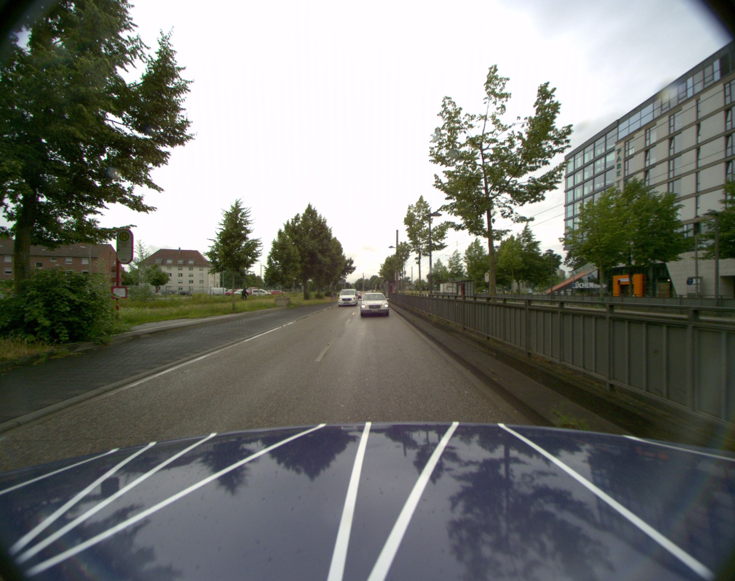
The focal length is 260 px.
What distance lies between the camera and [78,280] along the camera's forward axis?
22.6ft

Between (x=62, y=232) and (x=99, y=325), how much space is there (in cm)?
380

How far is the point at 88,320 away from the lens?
21.7 ft

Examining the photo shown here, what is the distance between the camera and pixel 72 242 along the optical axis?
7.25 metres

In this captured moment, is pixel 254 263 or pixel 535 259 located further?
pixel 535 259

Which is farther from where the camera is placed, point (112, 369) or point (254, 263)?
point (254, 263)

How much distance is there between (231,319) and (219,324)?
1.49 metres

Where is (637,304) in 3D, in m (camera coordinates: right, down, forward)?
(15.06, 0.64, 14.50)

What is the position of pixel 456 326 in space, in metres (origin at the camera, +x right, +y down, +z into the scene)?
(2.56, 0.98, 7.56)

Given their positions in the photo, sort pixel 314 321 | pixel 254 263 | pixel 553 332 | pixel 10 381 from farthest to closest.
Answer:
pixel 254 263
pixel 314 321
pixel 10 381
pixel 553 332

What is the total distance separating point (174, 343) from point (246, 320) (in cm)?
606

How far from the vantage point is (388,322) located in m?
13.4

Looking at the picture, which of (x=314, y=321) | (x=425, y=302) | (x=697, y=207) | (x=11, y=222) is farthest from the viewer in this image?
(x=697, y=207)

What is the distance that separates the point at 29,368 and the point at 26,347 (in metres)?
1.01

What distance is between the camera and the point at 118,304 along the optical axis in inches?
284

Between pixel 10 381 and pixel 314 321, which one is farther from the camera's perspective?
pixel 314 321

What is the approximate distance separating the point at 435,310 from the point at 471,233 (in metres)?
3.33

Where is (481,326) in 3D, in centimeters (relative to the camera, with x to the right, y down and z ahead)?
(253, 75, 581)

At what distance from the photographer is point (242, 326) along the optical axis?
12.2 m

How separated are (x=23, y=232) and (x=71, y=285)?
1.58 meters

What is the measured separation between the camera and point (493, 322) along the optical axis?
5.21m

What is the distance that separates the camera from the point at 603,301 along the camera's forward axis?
16.1 m

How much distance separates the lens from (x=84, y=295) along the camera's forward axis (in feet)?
23.6
